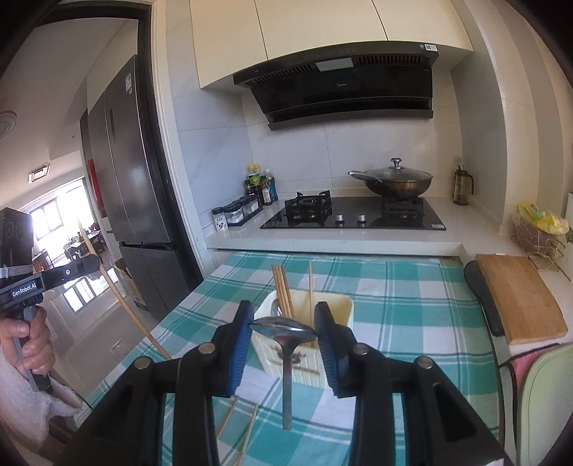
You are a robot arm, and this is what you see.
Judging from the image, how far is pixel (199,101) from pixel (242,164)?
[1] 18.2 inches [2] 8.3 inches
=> 1
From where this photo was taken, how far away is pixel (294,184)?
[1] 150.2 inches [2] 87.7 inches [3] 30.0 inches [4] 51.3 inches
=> 4
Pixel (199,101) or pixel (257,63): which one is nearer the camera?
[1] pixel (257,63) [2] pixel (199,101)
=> 1
